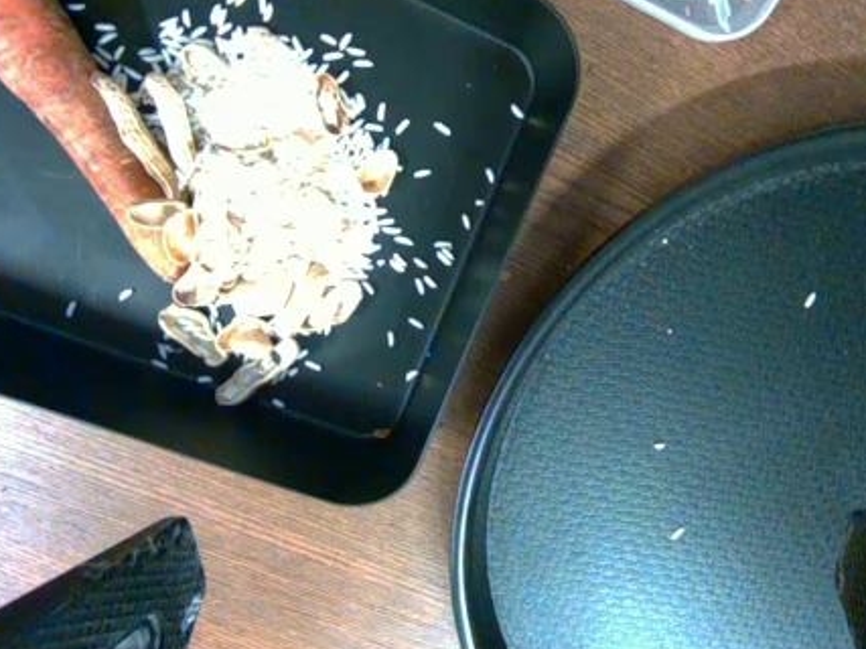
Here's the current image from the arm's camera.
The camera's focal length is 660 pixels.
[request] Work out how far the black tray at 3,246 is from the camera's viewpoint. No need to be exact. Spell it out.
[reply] Nine inches
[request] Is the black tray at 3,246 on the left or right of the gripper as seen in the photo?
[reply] Left
